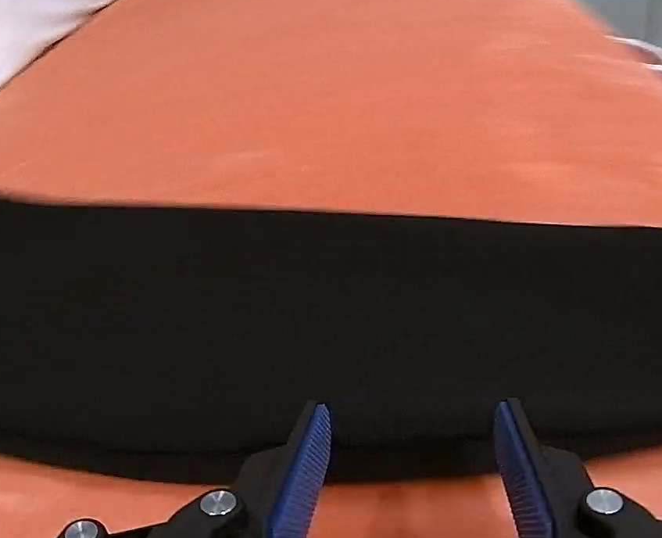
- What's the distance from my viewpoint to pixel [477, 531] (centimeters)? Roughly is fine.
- 18 cm
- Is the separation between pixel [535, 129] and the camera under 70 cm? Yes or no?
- yes
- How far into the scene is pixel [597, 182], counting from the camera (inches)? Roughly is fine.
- 13 in
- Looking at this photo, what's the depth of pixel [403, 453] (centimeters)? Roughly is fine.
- 21 cm
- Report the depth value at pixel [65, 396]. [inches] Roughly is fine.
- 10 in
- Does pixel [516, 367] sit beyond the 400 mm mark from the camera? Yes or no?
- no
